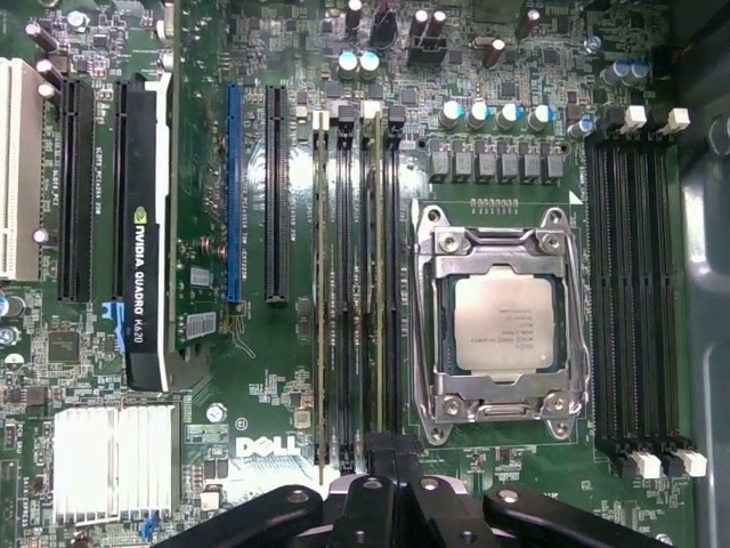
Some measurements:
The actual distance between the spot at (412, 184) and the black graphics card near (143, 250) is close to 117 millimetres.
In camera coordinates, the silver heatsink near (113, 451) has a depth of 174 millimetres.
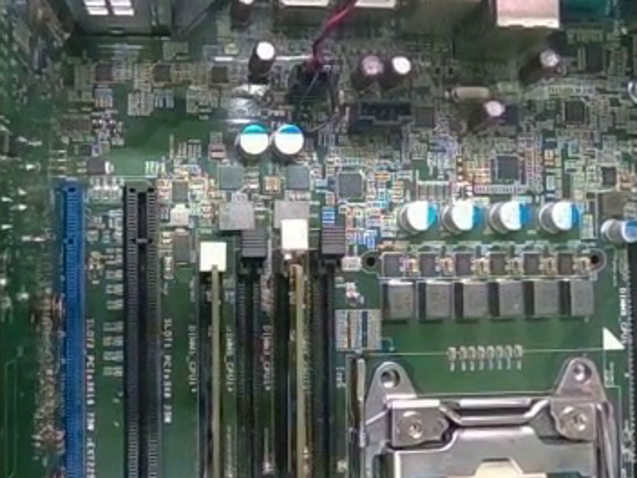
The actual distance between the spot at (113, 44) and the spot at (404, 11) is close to 80 millimetres.
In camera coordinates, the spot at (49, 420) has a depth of 156 millimetres.
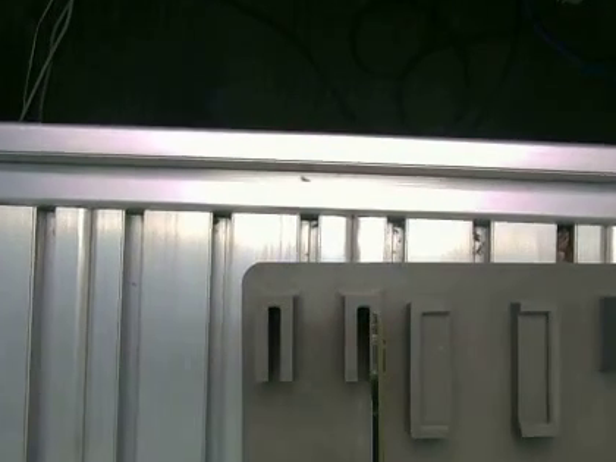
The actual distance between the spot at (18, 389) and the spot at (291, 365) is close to 128 millimetres.
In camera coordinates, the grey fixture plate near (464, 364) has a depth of 251 millimetres.
